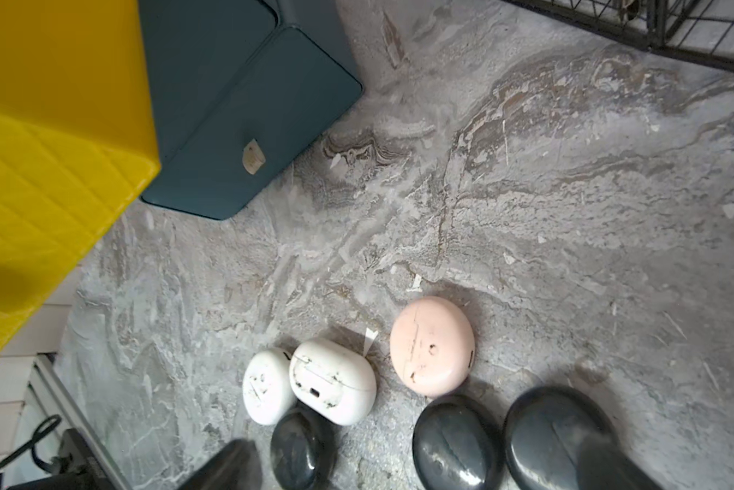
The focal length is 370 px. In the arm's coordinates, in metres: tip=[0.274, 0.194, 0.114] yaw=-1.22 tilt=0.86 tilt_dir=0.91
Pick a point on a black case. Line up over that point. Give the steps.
Black case: at (548, 448)
Spot straight below the gripper: (523, 410)
Offset right in the picture ≈ 0.011 m
Offset up in the picture ≈ -0.014 m
Picture right, in the arm's axes = (cos(yaw), sin(yaw)) = (cos(-1.22), sin(-1.22)) = (0.344, -0.939)
Picture up, in the arm's axes = (-sin(yaw), cos(yaw)) = (0.939, 0.344)
Move = offset right × picture right + offset up × picture up = 0.011 × (0.344, -0.939) + (-0.014) × (0.939, 0.344) = (-0.009, -0.015) m
Target = tip + move = (0.274, 0.194) + (-0.009, -0.015) = (0.265, 0.179) m
Length of the move = √((-0.009)² + (-0.015)²) = 0.017 m
Lined up already (within 0.02 m)? 0.017 < 0.02, so yes
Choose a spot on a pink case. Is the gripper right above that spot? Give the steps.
Pink case: at (431, 346)
Spot straight below the gripper: (523, 410)
Offset right in the picture ≈ -0.047 m
Offset up in the picture ≈ 0.027 m
Picture right, in the arm's axes = (cos(yaw), sin(yaw)) = (cos(-1.22), sin(-1.22)) = (0.344, -0.939)
Picture up, in the arm's axes = (-sin(yaw), cos(yaw)) = (0.939, 0.344)
Move = offset right × picture right + offset up × picture up = -0.047 × (0.344, -0.939) + 0.027 × (0.939, 0.344) = (0.009, 0.053) m
Target = tip + move = (0.274, 0.194) + (0.009, 0.053) = (0.283, 0.247) m
Length of the move = √(0.009² + 0.053²) = 0.054 m
Lined up (within 0.02 m)? 0.054 ≥ 0.02, so no
